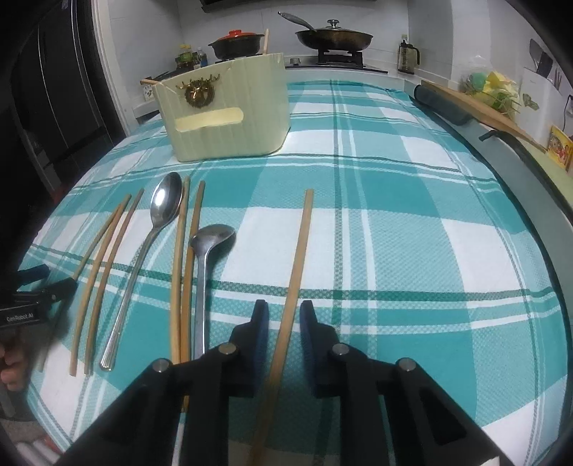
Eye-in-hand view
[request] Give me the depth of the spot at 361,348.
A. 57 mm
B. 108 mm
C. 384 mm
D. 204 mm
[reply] B
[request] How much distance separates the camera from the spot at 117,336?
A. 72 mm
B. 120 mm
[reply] B
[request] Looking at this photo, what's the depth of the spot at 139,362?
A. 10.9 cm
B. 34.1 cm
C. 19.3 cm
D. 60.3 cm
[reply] A
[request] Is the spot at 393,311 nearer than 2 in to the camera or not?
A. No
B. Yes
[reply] A
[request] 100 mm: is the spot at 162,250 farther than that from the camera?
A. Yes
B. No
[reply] A
